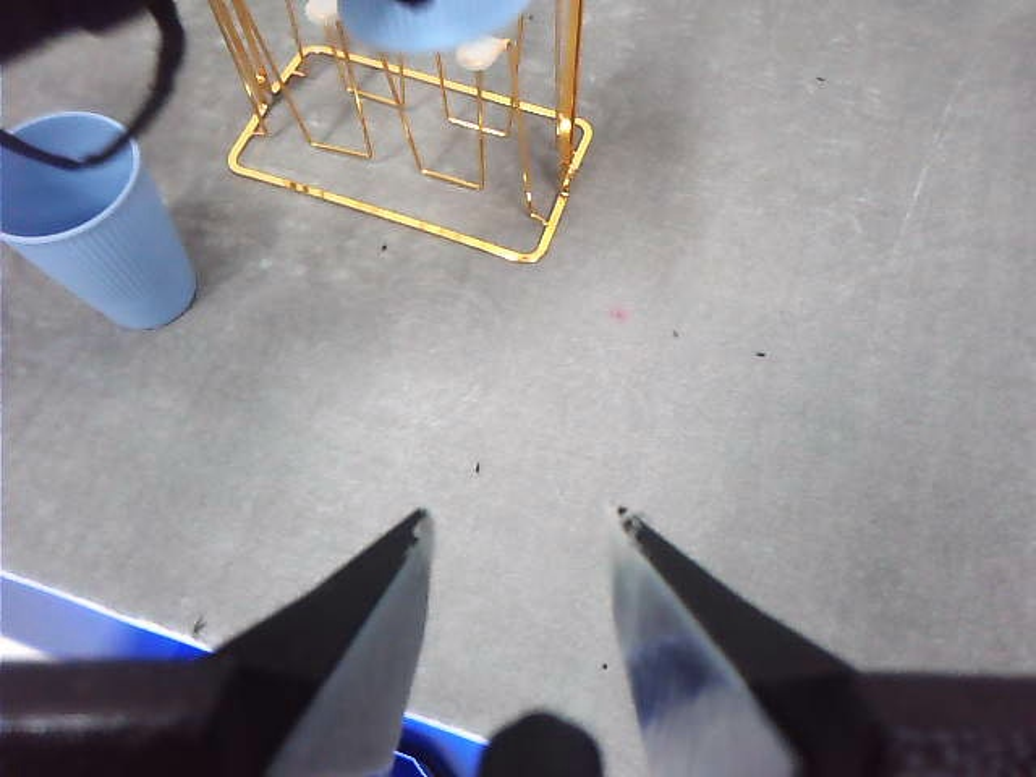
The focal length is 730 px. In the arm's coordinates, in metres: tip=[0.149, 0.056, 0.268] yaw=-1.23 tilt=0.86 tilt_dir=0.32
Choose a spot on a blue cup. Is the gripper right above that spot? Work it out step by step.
Blue cup: at (400, 25)
Where the gripper would land: (510, 685)
Error right in the image ≈ -0.047 m
Error up in the image ≈ 0.197 m
Image right, in the arm's axes = (cos(yaw), sin(yaw)) = (cos(-1.23), sin(-1.23)) = (0.334, -0.942)
Image up, in the arm's axes = (-sin(yaw), cos(yaw)) = (0.942, 0.334)
Move = error right × image right + error up × image up = -0.047 × (0.334, -0.942) + 0.197 × (0.942, 0.334) = (0.170, 0.110) m
Goal = tip + move = (0.149, 0.056) + (0.170, 0.110) = (0.319, 0.166) m
Length of the move = √(0.170² + 0.110²) = 0.202 m
Lined up (within 0.02 m)? 0.202 ≥ 0.02, so no
